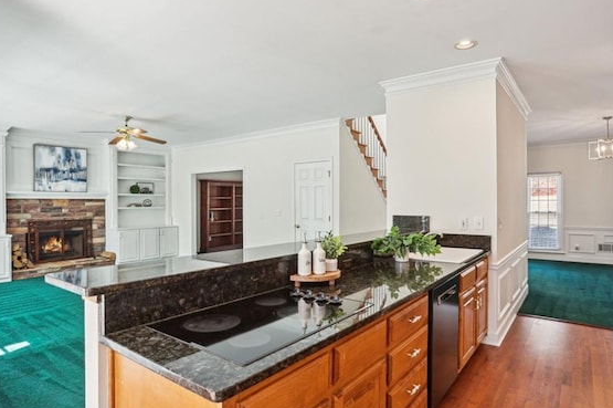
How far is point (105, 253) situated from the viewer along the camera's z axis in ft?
25.8

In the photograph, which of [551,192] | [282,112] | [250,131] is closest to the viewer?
[282,112]

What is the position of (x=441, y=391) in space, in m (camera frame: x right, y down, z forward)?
(0.87, 1.21, 2.35)

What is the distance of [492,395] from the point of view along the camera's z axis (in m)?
2.58

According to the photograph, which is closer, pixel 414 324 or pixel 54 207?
pixel 414 324

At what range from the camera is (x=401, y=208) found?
3.85 meters

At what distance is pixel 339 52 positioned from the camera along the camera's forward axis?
3.08m

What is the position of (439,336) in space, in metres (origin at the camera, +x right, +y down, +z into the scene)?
(0.83, 0.82, 2.26)

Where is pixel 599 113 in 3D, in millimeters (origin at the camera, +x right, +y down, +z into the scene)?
(4237, -1312, 5102)

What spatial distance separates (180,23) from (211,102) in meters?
2.16

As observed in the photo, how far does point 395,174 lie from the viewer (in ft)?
12.7

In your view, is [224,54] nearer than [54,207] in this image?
Yes

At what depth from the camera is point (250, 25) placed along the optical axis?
8.62 ft

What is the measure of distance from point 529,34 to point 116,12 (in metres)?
2.94

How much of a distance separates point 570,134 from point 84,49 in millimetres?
7623

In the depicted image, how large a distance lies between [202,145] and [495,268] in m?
6.35

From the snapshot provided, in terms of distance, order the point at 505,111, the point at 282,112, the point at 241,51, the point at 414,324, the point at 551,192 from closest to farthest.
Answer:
the point at 414,324, the point at 241,51, the point at 505,111, the point at 282,112, the point at 551,192

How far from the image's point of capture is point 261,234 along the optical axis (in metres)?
6.97

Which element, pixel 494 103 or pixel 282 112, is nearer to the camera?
pixel 494 103

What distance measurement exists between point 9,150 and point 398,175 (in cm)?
698

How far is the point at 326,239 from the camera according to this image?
2.37 meters

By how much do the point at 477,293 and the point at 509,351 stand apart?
802 millimetres

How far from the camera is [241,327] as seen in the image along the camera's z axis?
1.51 metres
